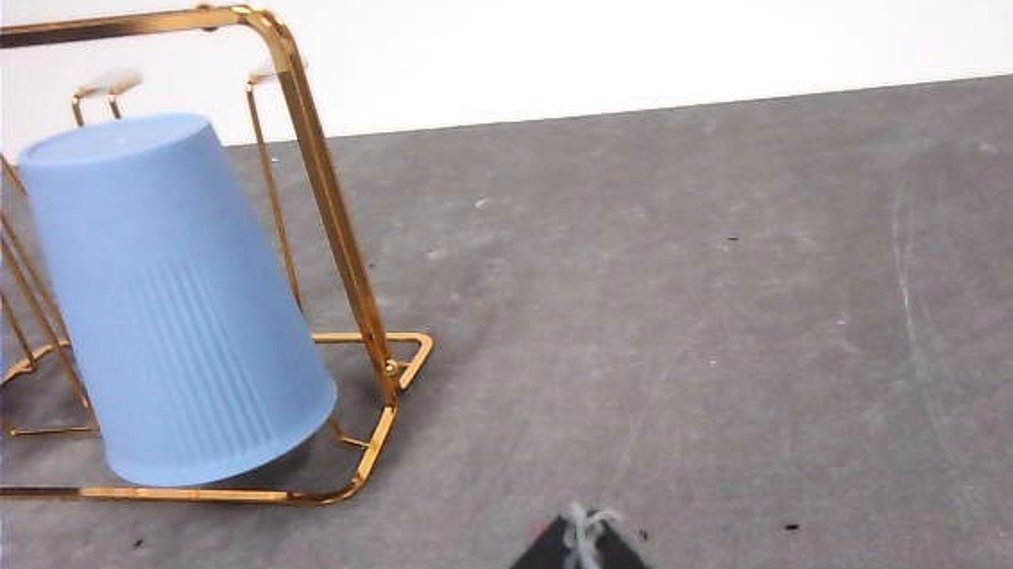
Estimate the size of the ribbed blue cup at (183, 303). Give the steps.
Physical size ≈ 12.0 cm
Edges: (125, 119), (237, 474)
Apparent size = √((237 - 125)² + (474 - 119)²) = 372 px
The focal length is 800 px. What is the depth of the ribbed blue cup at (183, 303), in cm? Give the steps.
Depth = focal length × physical size / apparent size = 800 × 12.0 / 372 = 25.8 cm
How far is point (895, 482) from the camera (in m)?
0.299
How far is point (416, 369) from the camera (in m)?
0.389
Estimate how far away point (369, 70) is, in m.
0.708
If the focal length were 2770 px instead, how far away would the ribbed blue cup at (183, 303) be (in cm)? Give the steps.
Depth = focal length × physical size / apparent size = 2770 × 12.0 / 372 = 89.4 cm
